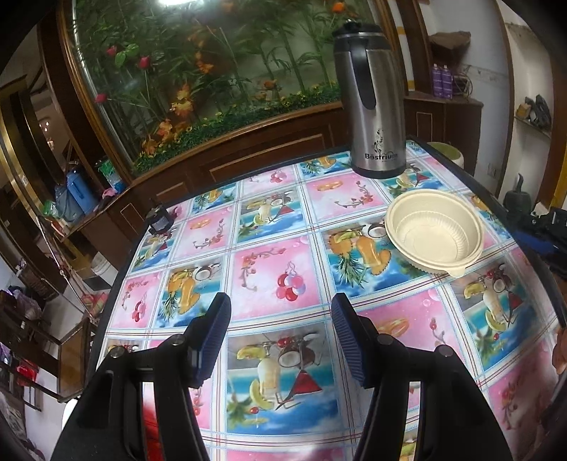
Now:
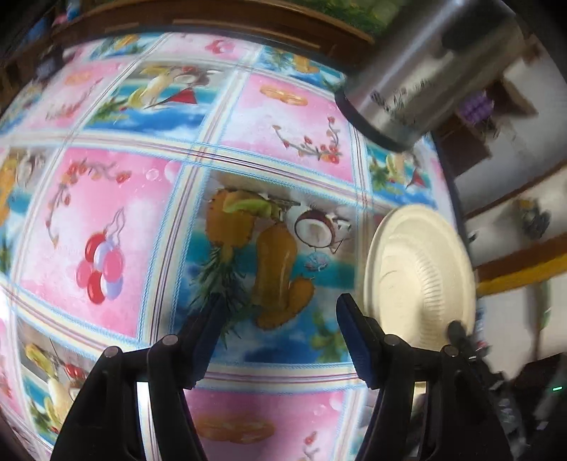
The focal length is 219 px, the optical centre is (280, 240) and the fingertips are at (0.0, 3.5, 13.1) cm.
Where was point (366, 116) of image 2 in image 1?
[372, 168]
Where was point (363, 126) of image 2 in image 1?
[374, 174]
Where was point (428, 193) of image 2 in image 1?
[432, 179]
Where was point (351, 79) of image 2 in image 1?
[353, 153]
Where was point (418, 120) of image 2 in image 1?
[394, 150]
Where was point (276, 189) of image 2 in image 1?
[352, 225]
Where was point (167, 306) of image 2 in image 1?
[330, 283]
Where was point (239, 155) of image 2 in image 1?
[329, 221]
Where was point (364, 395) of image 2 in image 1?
[449, 288]
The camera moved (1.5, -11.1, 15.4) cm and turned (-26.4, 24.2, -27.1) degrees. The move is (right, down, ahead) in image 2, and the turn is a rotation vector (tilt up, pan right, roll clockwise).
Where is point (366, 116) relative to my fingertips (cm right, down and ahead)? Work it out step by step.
Match in image 1: (372, 168)
Lens distortion: too large to triangulate
Depth ≈ 19.8 cm
Right of the camera ≈ 9.4 cm
Down from the camera ≈ -13.5 cm
Offset = (right, down, depth) - fingertips = (9.4, -13.5, 19.8) - (0.0, 3.5, 13.1) = (9.4, -17.0, 6.7) cm
Between the fingers? no
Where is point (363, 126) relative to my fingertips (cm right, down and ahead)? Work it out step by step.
Match in image 1: (374, 174)
Lens distortion: too large to triangulate
Depth ≈ 21.0 cm
Right of the camera ≈ 9.3 cm
Down from the camera ≈ -12.8 cm
Offset = (right, down, depth) - fingertips = (9.3, -12.8, 21.0) - (0.0, 3.5, 13.1) = (9.3, -16.3, 7.9) cm
Between the fingers? no
